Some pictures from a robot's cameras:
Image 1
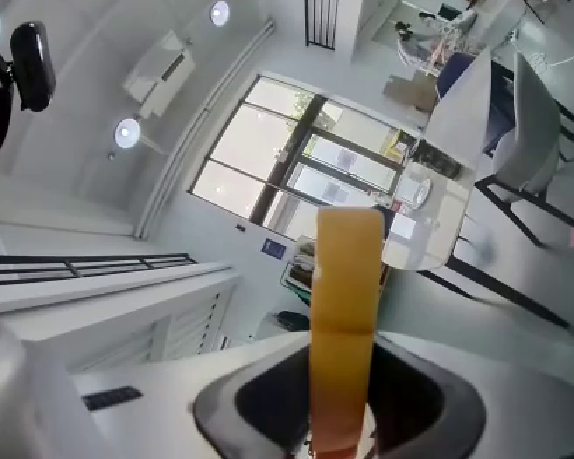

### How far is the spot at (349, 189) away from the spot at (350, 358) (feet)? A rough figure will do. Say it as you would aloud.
Sixteen feet.

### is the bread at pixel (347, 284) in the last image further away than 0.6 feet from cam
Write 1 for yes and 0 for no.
0

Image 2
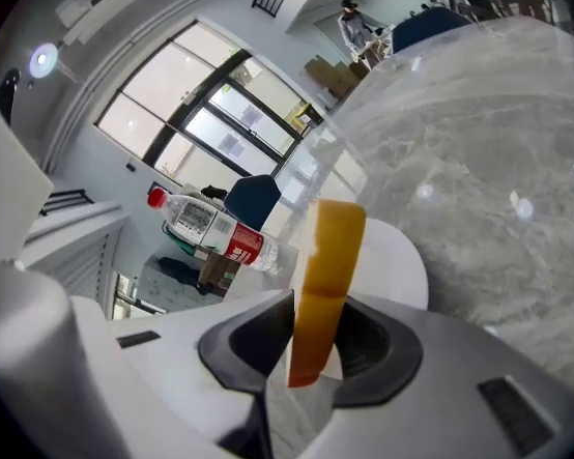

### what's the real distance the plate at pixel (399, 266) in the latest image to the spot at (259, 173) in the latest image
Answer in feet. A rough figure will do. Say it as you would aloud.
Thirteen feet.

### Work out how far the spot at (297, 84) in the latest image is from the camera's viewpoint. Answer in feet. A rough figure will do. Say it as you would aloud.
Nine feet.

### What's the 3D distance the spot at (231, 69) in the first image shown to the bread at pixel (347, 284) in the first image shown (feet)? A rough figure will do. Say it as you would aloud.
Twenty feet.

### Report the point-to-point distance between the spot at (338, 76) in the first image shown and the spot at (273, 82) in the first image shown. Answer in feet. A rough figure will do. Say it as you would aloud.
Six feet.

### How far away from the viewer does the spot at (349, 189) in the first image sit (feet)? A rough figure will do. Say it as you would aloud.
Fifteen feet.

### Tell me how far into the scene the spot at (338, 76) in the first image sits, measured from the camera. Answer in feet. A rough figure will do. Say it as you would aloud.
Fourteen feet.

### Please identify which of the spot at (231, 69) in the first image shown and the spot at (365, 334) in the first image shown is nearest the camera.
The spot at (365, 334) in the first image shown.

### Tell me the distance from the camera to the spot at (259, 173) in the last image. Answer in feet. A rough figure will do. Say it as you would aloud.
Twelve feet.

